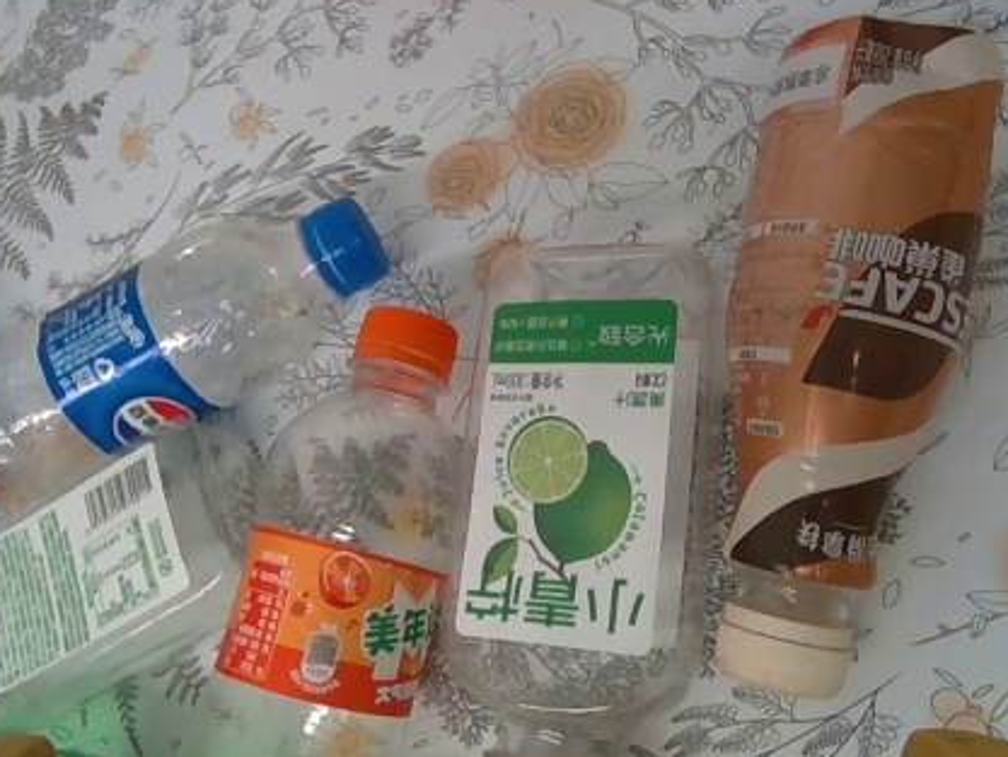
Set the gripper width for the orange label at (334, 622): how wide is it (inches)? Something like 2.1 in.
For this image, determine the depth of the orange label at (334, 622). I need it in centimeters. It's about 25.0 cm away.
